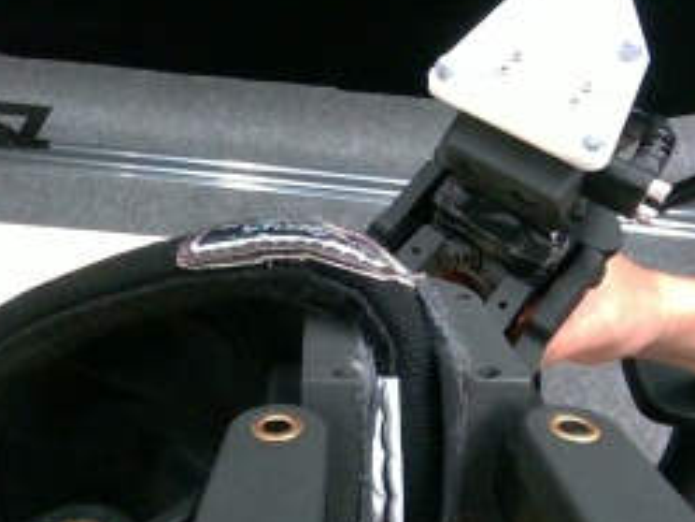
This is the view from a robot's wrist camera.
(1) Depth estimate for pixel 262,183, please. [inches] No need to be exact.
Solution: 57 in
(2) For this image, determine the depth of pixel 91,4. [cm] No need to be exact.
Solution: 131 cm
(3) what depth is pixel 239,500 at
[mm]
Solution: 59 mm
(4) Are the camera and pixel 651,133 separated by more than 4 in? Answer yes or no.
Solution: yes
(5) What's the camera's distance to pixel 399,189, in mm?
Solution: 1475 mm
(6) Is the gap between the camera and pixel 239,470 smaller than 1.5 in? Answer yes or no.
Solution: no
